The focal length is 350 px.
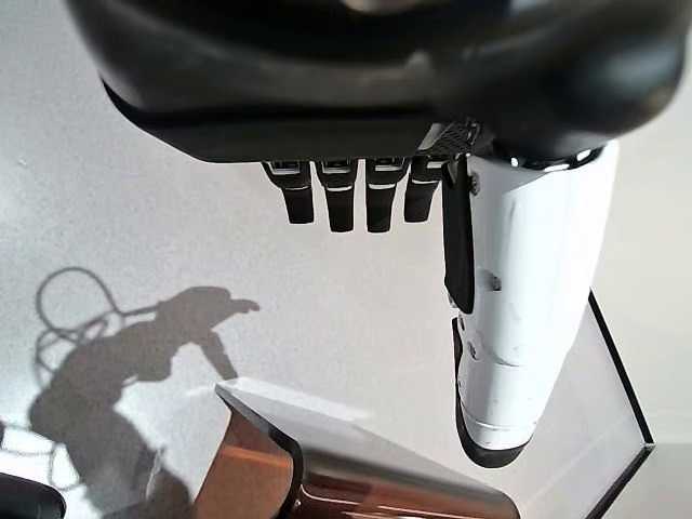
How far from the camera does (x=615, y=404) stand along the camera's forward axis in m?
1.305

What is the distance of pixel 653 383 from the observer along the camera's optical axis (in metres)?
1.367

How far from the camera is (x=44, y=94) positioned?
589 millimetres

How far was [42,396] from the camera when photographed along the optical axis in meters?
0.452

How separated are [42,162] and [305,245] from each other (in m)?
0.453

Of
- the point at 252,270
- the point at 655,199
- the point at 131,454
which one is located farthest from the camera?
the point at 655,199

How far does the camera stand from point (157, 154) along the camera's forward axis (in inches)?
26.00

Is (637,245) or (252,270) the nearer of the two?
(252,270)

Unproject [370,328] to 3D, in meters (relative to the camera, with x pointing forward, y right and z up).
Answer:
(0.753, 0.027, -0.160)

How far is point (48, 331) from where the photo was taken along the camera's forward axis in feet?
1.572

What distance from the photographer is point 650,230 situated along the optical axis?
1.274 m

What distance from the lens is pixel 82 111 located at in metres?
0.613

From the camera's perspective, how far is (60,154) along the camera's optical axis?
0.569m

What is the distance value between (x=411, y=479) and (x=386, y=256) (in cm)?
58.4

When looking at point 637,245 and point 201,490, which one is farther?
point 637,245

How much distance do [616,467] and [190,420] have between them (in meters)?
1.360

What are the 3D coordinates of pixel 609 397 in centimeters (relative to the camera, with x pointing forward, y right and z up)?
(129.8, 92.7, -53.0)

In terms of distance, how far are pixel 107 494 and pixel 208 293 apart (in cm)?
30.1

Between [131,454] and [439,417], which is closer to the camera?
[131,454]

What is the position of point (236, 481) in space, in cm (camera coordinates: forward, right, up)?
(53.3, -18.5, -34.7)

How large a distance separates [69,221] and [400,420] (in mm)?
686

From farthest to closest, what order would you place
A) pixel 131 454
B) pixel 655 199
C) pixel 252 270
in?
pixel 655 199 > pixel 252 270 > pixel 131 454

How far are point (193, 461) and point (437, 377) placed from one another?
1.699 feet
